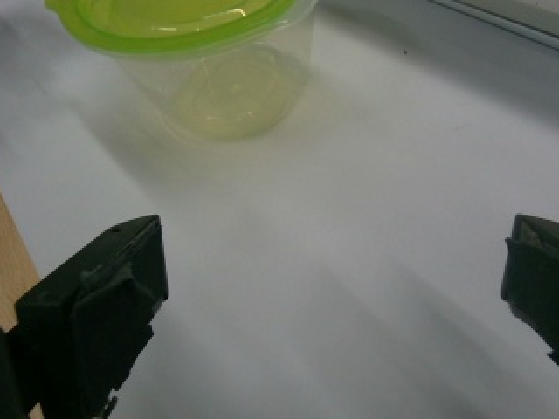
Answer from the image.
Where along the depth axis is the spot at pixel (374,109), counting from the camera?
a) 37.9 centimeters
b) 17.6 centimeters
b)
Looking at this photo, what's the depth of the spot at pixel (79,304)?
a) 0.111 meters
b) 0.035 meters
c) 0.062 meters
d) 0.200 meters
c)
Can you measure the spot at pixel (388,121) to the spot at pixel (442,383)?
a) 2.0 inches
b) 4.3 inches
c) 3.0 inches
b)
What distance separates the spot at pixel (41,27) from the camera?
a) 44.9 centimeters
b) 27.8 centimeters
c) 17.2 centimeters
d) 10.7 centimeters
b)
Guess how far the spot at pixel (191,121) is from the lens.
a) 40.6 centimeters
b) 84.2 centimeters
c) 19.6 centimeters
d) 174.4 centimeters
c)
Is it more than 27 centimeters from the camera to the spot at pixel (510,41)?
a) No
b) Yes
a)
